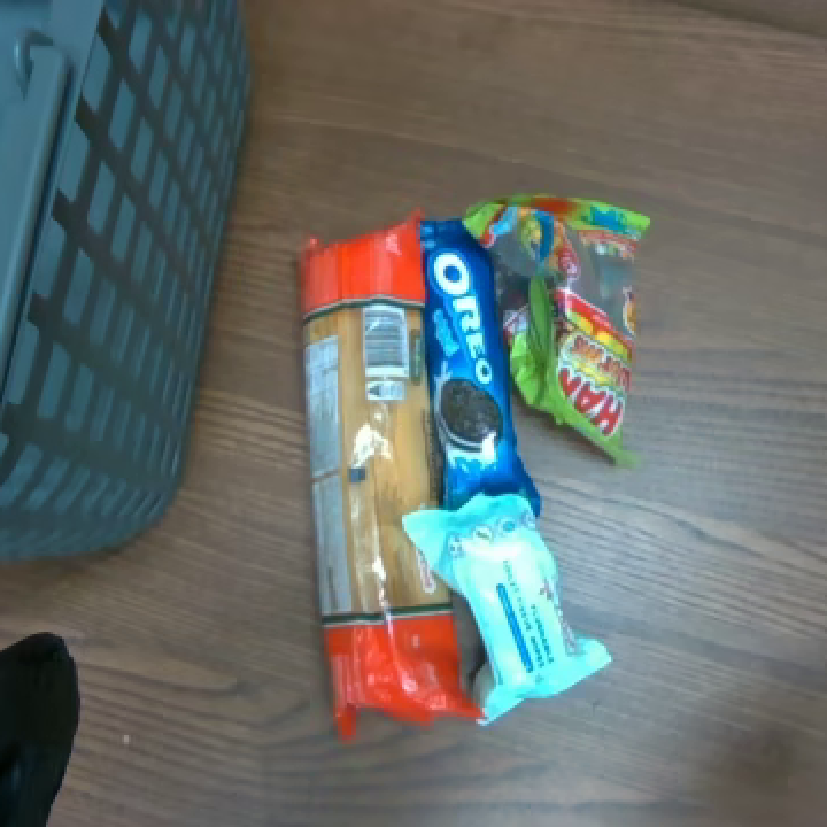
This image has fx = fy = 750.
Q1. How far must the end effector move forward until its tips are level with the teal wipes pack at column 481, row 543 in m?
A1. 0.26 metres.

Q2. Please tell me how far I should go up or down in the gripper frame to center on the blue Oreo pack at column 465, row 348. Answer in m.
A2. 0.09 metres down.

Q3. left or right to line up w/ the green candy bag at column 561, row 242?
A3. Right.

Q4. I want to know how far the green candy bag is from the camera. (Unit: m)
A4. 0.43 metres.

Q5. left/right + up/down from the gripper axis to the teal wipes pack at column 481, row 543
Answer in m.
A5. 0.01 metres right, 0.17 metres down.

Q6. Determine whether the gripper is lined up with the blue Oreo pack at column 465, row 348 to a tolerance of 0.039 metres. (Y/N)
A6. N.

